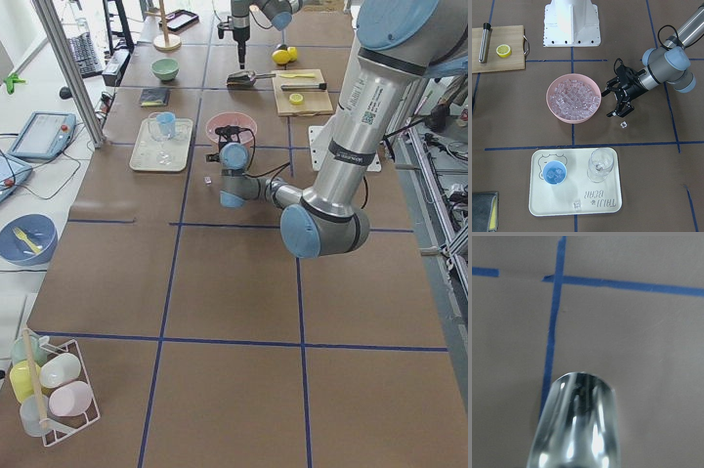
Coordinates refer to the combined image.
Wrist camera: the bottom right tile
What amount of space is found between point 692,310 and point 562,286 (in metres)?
0.163

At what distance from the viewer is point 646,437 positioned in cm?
28.5

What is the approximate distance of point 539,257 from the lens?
269mm

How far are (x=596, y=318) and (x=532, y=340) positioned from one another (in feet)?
0.274

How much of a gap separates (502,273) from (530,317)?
63mm

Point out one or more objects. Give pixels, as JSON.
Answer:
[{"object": "trough", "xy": [578, 429]}]

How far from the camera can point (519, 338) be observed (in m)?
0.271

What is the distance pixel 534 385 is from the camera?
27.3 centimetres

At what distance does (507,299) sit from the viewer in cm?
26.8

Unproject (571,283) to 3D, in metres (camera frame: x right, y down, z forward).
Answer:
(-0.020, -0.084, 0.273)

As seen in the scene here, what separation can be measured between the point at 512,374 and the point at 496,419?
6.0cm

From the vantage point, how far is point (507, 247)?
0.266 meters

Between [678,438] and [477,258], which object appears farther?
[678,438]

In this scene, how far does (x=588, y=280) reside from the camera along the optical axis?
0.900ft

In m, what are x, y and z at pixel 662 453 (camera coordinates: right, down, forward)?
(0.093, 0.128, 0.287)

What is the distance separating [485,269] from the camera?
0.870 feet

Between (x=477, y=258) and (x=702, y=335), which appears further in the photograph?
(x=702, y=335)
